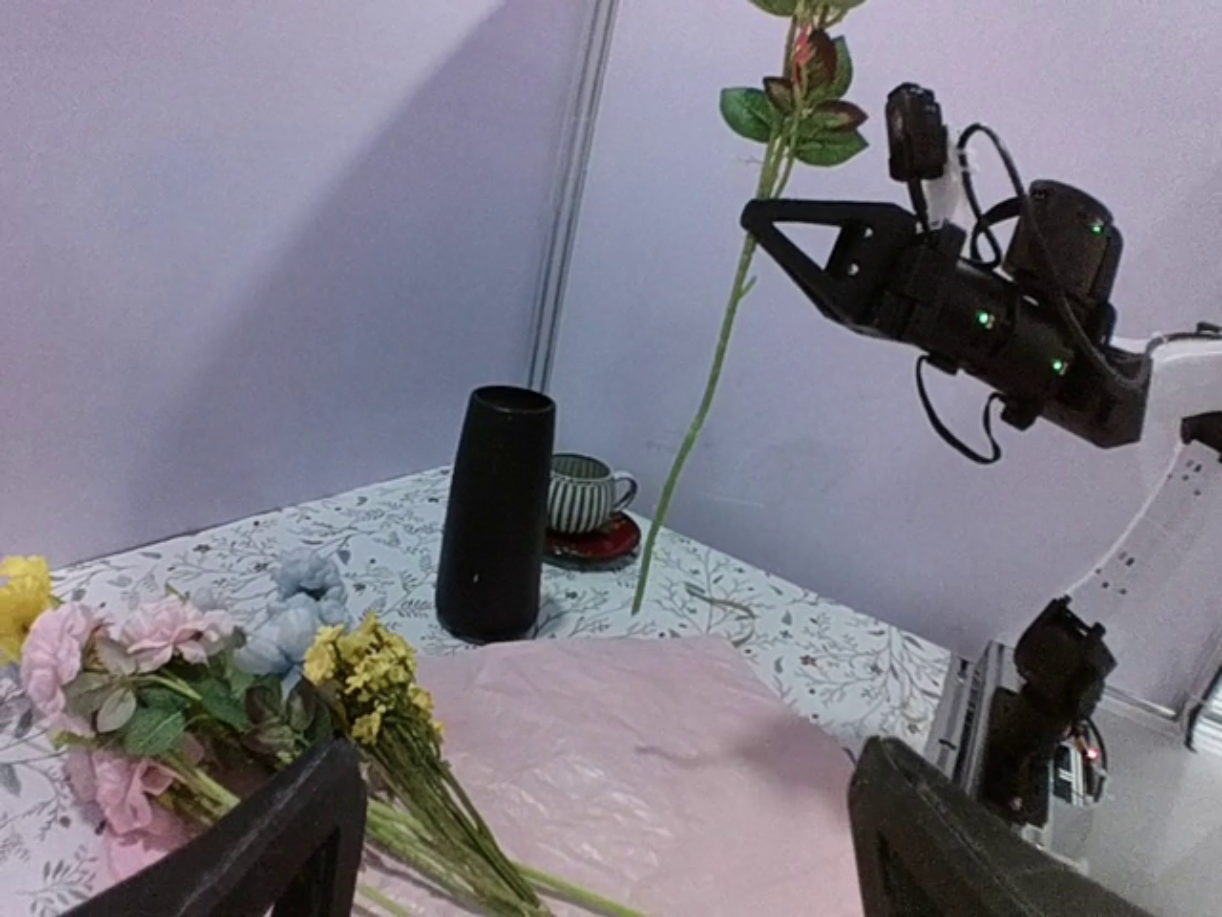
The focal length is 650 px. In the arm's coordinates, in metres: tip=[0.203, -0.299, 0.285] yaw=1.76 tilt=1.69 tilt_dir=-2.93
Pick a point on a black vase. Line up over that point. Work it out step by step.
Black vase: at (489, 568)
Going straight down, the gripper lands: below the image
Error right in the image ~ -0.058 m
Error up in the image ~ 0.398 m
Image right, in the arm's axes = (cos(yaw), sin(yaw)) = (cos(1.76), sin(1.76)) = (-0.188, 0.982)
Image up, in the arm's axes = (-sin(yaw), cos(yaw)) = (-0.982, -0.188)
Move = error right * image right + error up * image up = -0.058 * (-0.188, 0.982) + 0.398 * (-0.982, -0.188) = (-0.380, -0.132) m
New position = tip + move = (0.203, -0.299) + (-0.380, -0.132) = (-0.177, -0.431) m
Distance to move = sqrt((-0.380)**2 + (-0.132)**2) = 0.402 m
Already lined up (within 0.02 m)? 0.402 >= 0.02, so no
